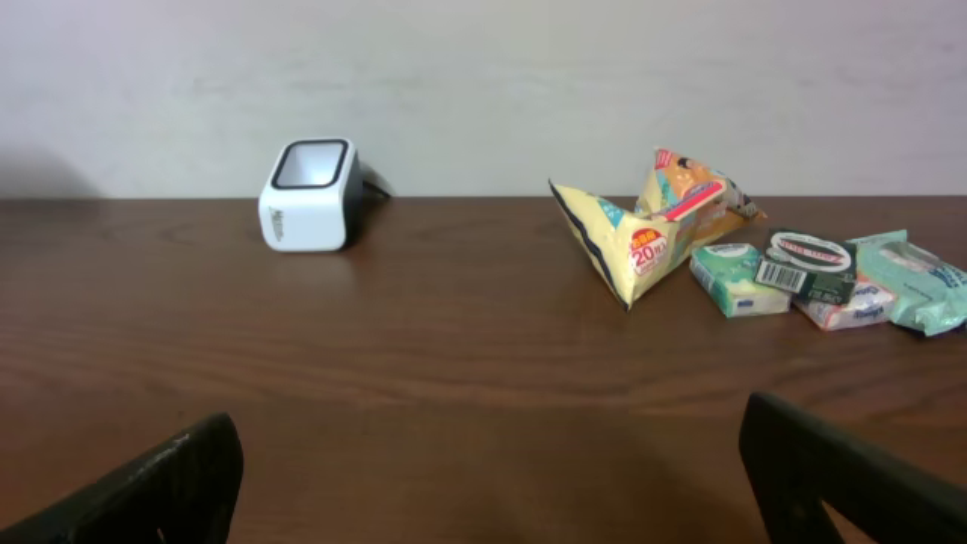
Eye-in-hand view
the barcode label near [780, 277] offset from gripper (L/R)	22.9 centimetres to the right
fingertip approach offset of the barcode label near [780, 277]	26.8 centimetres
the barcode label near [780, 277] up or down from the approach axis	down
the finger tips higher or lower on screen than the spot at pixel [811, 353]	lower
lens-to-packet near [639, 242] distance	40.2 centimetres
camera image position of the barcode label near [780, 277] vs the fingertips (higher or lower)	higher
